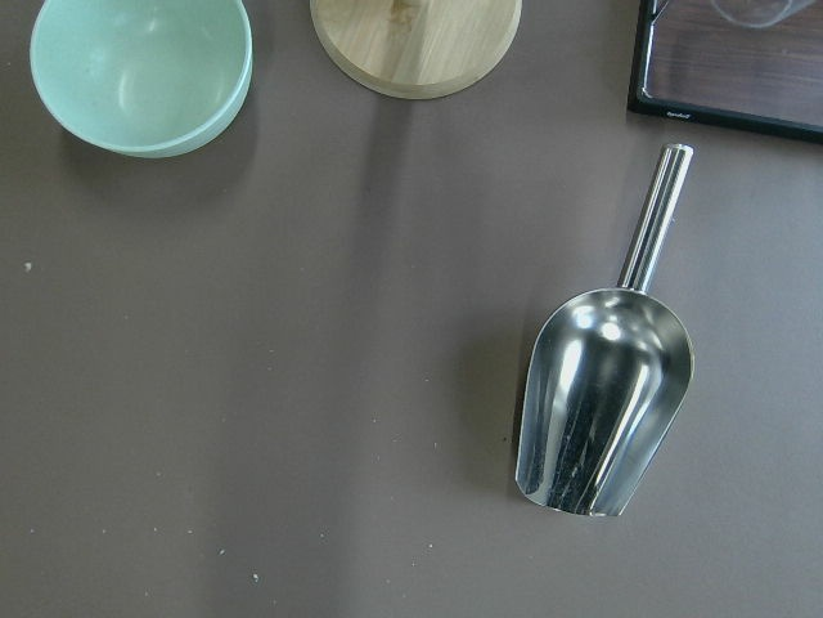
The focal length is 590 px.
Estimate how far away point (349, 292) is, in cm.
40.3
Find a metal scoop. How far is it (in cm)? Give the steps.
Pixel: (612, 359)
Edges: (568, 302), (692, 364)
Size in the image = sqrt((692 - 568)**2 + (364 - 302)**2) = 139 px
Real size ~ 8.3 cm
Distance = focal length * real size / size in the image = 590 * 8.3 / 139 = 35.2 cm
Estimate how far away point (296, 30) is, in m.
0.425
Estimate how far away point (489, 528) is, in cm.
38.5
